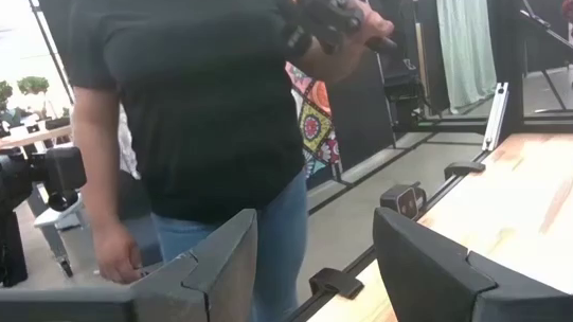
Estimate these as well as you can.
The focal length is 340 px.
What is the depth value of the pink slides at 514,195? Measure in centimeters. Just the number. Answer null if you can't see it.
null
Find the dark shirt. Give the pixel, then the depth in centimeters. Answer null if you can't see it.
198,94, 56.3 cm
